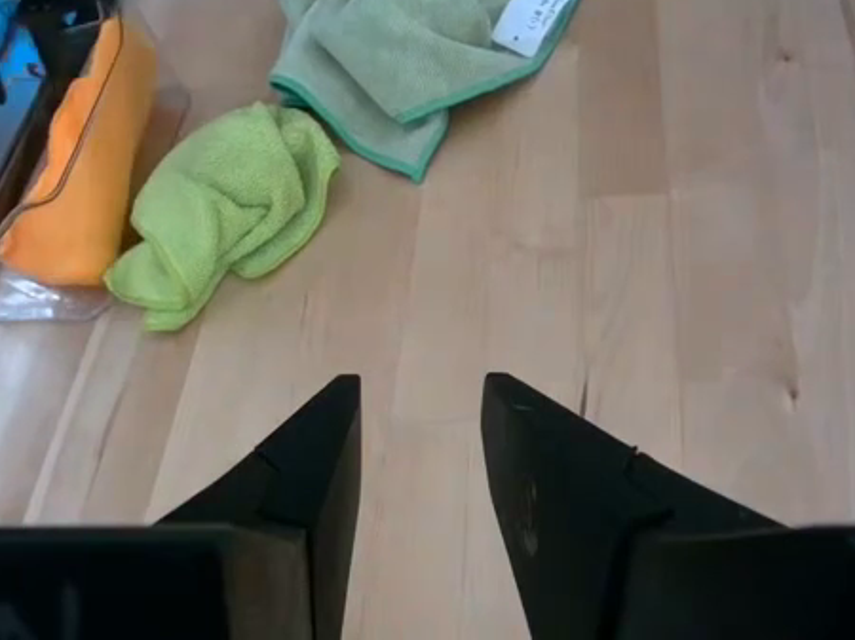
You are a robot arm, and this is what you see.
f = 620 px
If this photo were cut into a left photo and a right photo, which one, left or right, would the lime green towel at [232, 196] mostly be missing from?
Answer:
Right
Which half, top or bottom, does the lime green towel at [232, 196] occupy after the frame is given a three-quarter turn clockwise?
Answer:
Bottom
